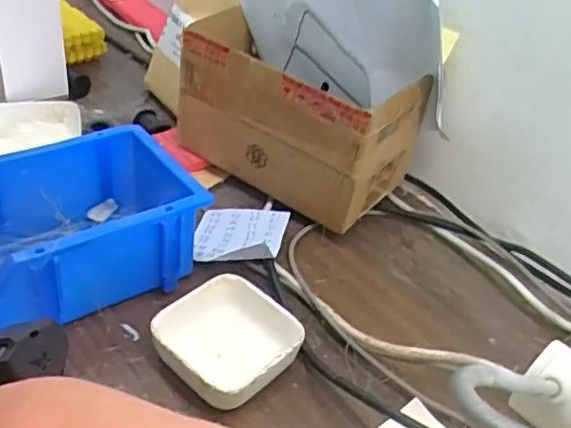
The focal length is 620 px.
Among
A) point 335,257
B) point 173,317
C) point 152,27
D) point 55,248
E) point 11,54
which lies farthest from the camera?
point 11,54

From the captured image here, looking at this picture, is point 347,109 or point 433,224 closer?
point 347,109

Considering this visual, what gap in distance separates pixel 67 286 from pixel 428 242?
32.0cm

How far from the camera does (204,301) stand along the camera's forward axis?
445mm

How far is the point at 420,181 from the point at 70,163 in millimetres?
334

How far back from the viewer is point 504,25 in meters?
0.537

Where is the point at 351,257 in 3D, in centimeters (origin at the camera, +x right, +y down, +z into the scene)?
(5.7, 3.8, 53.9)

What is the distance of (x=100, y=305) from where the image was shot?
0.448 meters

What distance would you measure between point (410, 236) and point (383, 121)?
0.130 meters

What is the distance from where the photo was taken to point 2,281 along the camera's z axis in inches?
14.83

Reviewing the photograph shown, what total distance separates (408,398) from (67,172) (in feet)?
1.015

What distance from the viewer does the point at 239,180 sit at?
1.947 ft

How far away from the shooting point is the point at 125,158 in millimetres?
499

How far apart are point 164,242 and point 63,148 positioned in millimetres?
123

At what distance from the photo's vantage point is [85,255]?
39.6 centimetres

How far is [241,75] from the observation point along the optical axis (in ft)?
1.711

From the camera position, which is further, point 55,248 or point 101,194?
point 101,194

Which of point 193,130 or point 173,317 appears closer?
point 173,317

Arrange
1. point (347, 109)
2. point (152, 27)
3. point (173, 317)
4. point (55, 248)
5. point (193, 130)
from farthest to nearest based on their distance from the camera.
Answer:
1. point (152, 27)
2. point (193, 130)
3. point (347, 109)
4. point (173, 317)
5. point (55, 248)

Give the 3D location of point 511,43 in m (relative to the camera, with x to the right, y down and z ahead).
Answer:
(0.198, -0.149, 0.544)

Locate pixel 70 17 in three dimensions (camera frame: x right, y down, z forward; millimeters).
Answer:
(-270, -246, 773)

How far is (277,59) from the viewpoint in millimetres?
623

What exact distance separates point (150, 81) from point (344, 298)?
374mm
